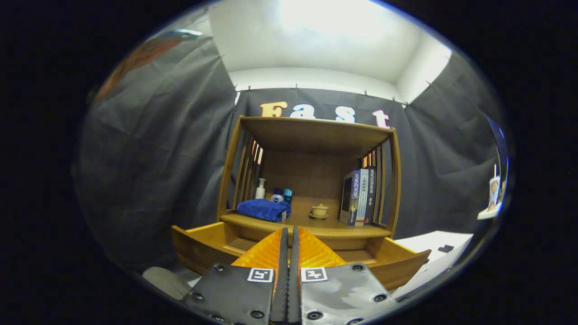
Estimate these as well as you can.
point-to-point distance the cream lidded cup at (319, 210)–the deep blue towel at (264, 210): 245 millimeters.
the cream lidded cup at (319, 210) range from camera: 594 millimeters.
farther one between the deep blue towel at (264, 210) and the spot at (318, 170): The spot at (318, 170).
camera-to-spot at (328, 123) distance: 428 millimeters.
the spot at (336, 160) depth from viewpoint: 727 millimeters.
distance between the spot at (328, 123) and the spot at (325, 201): 436 millimeters.
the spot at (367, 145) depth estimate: 541 millimeters.
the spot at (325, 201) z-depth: 688 millimeters.
